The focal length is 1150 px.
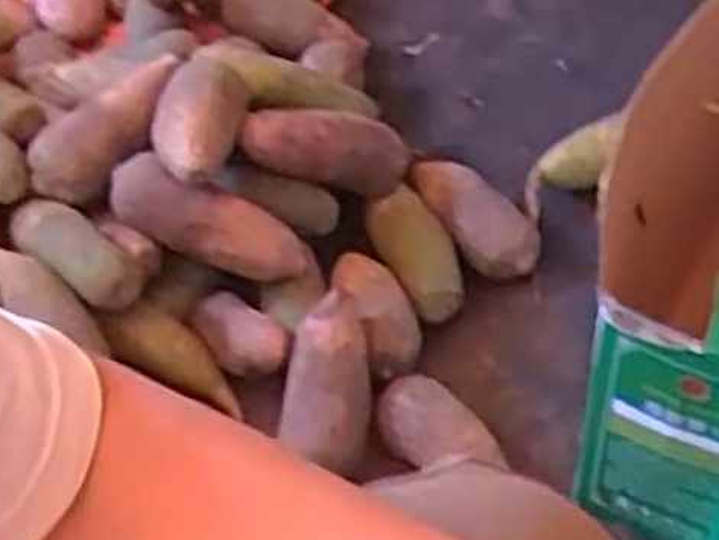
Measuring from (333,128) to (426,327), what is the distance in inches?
7.51

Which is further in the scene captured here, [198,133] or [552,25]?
[552,25]

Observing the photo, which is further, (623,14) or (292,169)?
(623,14)

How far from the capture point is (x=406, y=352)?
0.93m

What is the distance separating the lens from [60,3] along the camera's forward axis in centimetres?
118.8

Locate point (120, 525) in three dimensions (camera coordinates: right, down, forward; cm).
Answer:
(-7.1, 7.6, 34.9)

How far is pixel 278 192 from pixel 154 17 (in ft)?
0.89

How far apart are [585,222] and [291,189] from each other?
0.965 ft

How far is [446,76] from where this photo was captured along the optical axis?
4.075ft

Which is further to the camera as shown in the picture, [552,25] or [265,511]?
[552,25]

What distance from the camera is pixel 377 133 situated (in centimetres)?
102.0

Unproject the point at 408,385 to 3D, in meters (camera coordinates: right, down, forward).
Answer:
(0.039, 0.092, 0.917)

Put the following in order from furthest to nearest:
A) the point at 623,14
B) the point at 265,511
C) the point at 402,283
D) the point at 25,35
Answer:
1. the point at 623,14
2. the point at 25,35
3. the point at 402,283
4. the point at 265,511

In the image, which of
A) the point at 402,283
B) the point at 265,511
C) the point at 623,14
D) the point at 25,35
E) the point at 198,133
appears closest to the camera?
the point at 265,511

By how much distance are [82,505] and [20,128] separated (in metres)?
0.71

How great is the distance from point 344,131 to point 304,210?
8.0cm

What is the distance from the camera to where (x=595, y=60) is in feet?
4.11

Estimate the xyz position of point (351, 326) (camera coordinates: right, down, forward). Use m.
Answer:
(-0.006, 0.044, 0.913)

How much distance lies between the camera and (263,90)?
1.02 metres

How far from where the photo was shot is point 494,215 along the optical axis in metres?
1.02

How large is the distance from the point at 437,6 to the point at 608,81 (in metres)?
0.21

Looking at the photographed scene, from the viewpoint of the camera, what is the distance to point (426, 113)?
1160 mm

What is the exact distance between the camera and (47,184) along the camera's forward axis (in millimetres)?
948
